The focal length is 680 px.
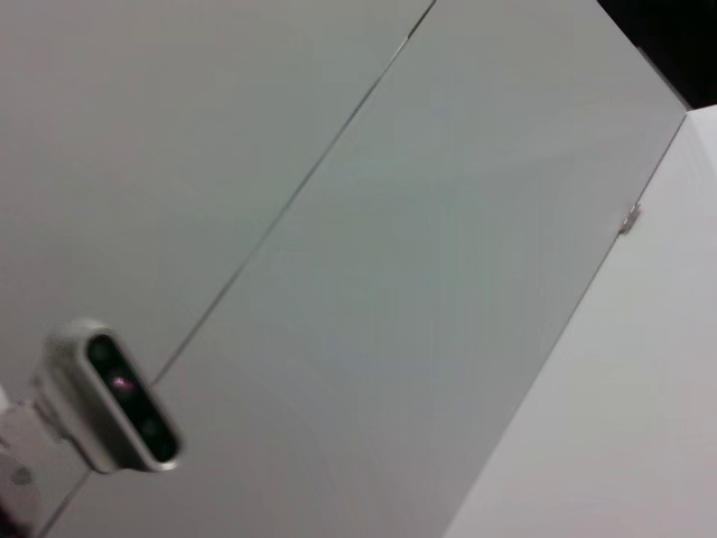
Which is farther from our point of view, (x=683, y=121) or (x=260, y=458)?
(x=683, y=121)

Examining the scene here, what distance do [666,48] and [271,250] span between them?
196.2 cm

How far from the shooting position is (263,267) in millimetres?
734

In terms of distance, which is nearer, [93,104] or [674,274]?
[93,104]

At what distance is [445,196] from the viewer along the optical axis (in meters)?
0.826

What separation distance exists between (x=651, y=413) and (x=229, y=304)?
481 millimetres

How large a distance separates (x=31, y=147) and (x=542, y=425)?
0.658 m

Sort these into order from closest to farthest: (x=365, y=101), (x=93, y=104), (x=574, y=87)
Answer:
1. (x=93, y=104)
2. (x=365, y=101)
3. (x=574, y=87)

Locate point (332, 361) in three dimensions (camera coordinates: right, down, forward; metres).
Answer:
(-0.039, 0.105, 0.782)

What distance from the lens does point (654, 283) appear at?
87.5 centimetres

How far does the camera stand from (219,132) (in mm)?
700

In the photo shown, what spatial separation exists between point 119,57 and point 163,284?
22.2 centimetres

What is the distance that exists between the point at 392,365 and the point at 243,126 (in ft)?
1.080

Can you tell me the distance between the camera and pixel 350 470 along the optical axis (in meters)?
0.804

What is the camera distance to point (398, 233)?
0.801 metres

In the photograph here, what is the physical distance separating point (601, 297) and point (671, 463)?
0.272m

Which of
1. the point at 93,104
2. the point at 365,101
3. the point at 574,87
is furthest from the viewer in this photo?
the point at 574,87

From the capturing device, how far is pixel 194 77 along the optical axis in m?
0.687

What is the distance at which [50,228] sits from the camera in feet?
2.095

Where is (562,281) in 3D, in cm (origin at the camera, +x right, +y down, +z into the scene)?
(26.8, 1.5, 92.6)

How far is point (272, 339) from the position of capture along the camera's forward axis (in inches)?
29.40

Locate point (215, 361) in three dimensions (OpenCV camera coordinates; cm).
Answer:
(-15.9, 9.6, 71.9)
